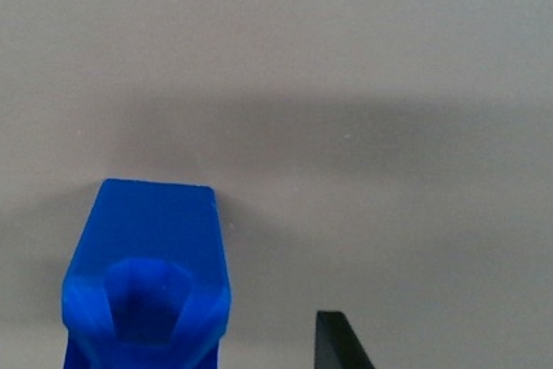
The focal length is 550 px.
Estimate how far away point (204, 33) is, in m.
0.206
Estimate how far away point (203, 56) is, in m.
0.208
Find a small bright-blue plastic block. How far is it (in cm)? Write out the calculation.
Location: (146, 287)
Edge pixels: (63, 300), (229, 309)
Apparent span = √((229 − 63)² + (309 − 300)²) = 166 px
True span ≈ 4.4 cm
Depth = focal length × true span ÷ apparent span = 550 × 4.4 ÷ 166 = 14.6 cm
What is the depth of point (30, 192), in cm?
21.8
